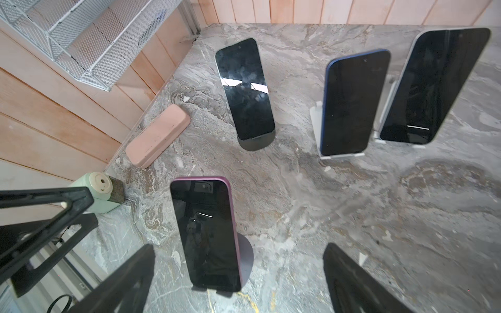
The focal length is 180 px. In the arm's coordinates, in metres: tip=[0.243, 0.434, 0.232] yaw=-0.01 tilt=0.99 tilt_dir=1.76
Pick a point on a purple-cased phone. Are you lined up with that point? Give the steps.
Purple-cased phone: at (206, 178)
Spot straight below the gripper: (275, 252)
Offset right in the picture ≈ -0.051 m
Offset up in the picture ≈ 0.065 m
Picture right, in the arm's axes = (cos(yaw), sin(yaw)) = (cos(-0.01), sin(-0.01)) = (1.000, -0.010)
Picture up, in the arm's axes = (-sin(yaw), cos(yaw)) = (0.010, 1.000)
Move = offset right · picture right + offset up · picture up = -0.051 · (1.000, -0.010) + 0.065 · (0.010, 1.000) = (-0.050, 0.066) m
Target = tip + move = (0.243, 0.434) + (-0.050, 0.066) = (0.193, 0.500) m
Length of the move = √((-0.050)² + 0.066²) = 0.083 m
Lined up (within 0.02 m)? 0.083 ≥ 0.02, so no
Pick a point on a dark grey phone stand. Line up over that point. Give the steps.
Dark grey phone stand: at (263, 142)
Spot straight below the gripper: (275, 252)
Offset right in the picture ≈ -0.006 m
Offset up in the picture ≈ 0.189 m
Picture right, in the arm's axes = (cos(yaw), sin(yaw)) = (cos(-0.01), sin(-0.01)) = (1.000, -0.010)
Picture up, in the arm's axes = (-sin(yaw), cos(yaw)) = (0.010, 1.000)
Move = offset right · picture right + offset up · picture up = -0.006 · (1.000, -0.010) + 0.189 · (0.010, 1.000) = (-0.004, 0.189) m
Target = tip + move = (0.243, 0.434) + (-0.004, 0.189) = (0.239, 0.623) m
Length of the move = √((-0.004)² + 0.189²) = 0.189 m
Lined up to begin with (within 0.02 m)? 0.189 ≥ 0.02, so no
